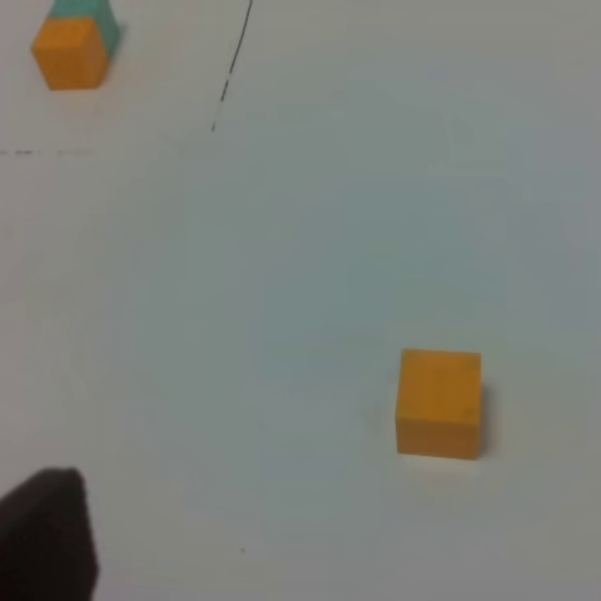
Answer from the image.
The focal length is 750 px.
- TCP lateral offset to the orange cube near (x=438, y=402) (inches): 1.7 right
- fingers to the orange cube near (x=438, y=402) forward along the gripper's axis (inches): 8.6
